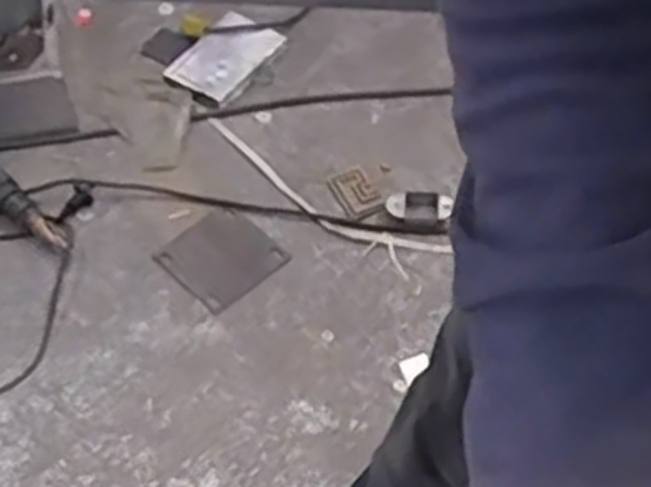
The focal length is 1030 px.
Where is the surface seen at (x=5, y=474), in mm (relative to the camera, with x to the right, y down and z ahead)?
(-386, 282, 1251)

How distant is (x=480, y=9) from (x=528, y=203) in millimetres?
67

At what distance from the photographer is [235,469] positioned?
1253mm

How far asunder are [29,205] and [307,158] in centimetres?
40.1

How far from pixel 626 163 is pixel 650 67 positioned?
0.103 ft

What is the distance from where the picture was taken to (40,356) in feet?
4.45

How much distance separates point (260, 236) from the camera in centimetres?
146.2

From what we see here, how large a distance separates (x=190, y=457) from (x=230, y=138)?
52.2cm

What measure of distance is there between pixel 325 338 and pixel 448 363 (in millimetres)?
665

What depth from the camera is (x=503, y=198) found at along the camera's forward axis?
13.99 inches

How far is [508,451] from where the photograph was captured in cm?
33.7

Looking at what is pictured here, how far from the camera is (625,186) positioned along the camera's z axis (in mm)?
339

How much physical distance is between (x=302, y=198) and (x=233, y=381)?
1.005 feet

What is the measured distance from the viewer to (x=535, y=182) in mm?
347

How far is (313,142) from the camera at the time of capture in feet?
5.17

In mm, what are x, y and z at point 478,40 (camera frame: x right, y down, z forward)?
(53, -69, 359)

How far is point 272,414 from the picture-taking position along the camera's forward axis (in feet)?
4.26

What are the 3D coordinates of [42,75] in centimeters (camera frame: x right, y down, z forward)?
(-39.9, -23.4, 152.3)
